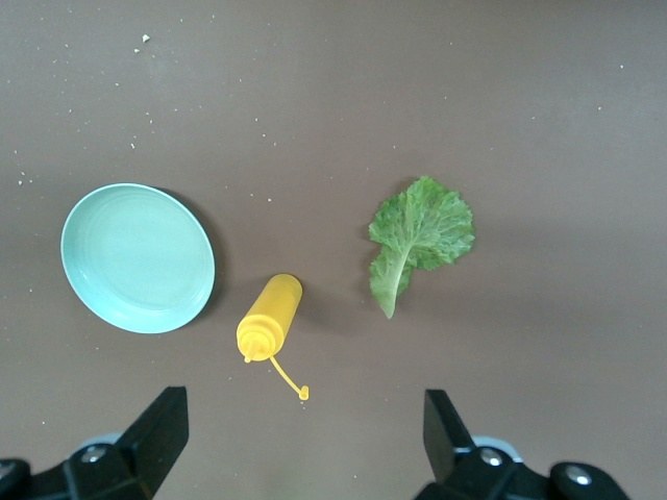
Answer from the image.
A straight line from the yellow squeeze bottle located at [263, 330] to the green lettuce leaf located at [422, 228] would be 8.7 inches long.
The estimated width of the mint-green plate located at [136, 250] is 7.8 inches.
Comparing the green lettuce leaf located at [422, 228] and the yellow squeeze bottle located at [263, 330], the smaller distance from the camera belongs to the yellow squeeze bottle.
